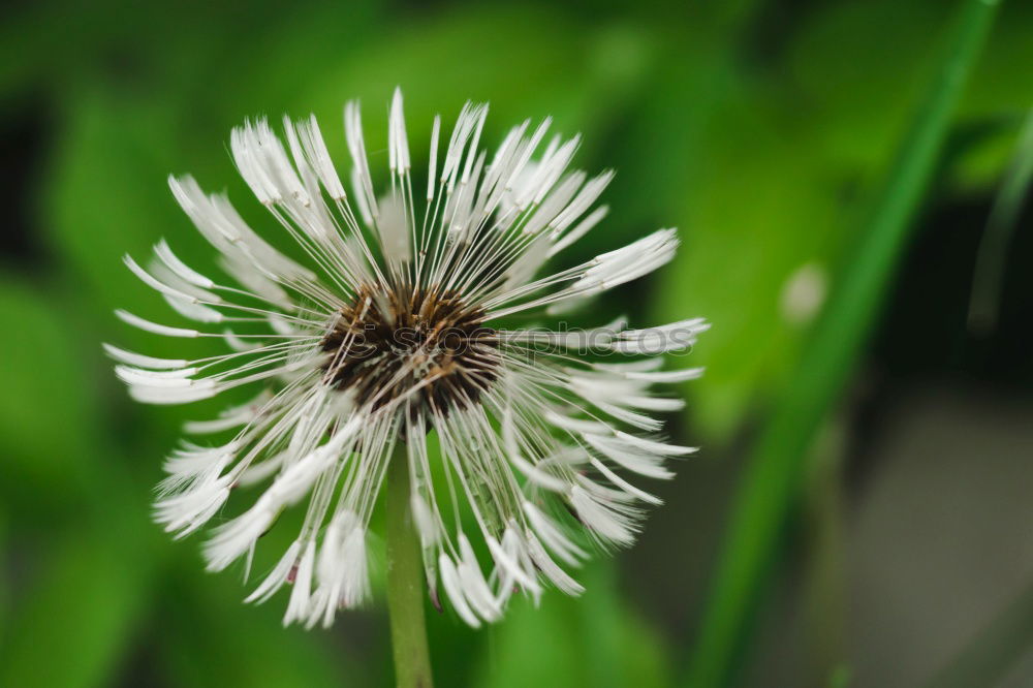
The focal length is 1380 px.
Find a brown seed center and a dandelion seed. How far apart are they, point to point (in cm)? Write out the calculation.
Brown seed center: at (411, 349), depth ≈ 9.2 cm
Dandelion seed: at (411, 365), depth ≈ 9.0 cm
Gap across the image ≈ 0.1 cm
Depth gap = 9.2 − 9.0 = 0.2 cm
Total distance = √(gap across the image² + depth gap²) = √(0.1² + 0.2²) = 0.2 cm
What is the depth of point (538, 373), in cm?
9.5
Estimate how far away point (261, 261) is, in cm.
9.5
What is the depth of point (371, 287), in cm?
9.4
